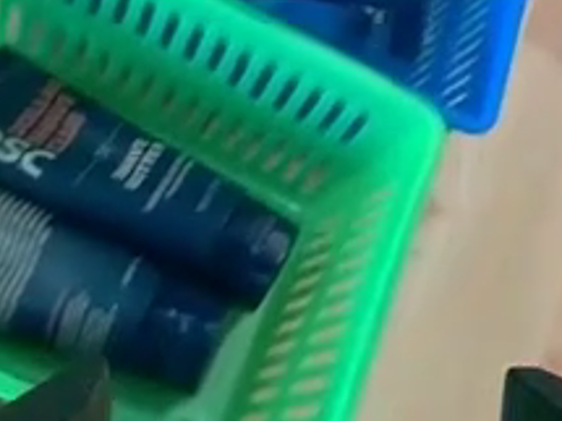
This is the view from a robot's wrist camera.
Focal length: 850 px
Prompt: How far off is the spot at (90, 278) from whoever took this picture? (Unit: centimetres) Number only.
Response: 21

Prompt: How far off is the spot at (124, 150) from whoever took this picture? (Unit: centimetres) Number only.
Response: 23

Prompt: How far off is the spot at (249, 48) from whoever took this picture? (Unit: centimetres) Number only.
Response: 22

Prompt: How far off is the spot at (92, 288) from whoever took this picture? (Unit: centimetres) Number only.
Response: 21

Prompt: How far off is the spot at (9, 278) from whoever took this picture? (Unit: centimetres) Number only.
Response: 20

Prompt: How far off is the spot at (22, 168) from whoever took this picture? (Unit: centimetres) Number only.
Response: 22

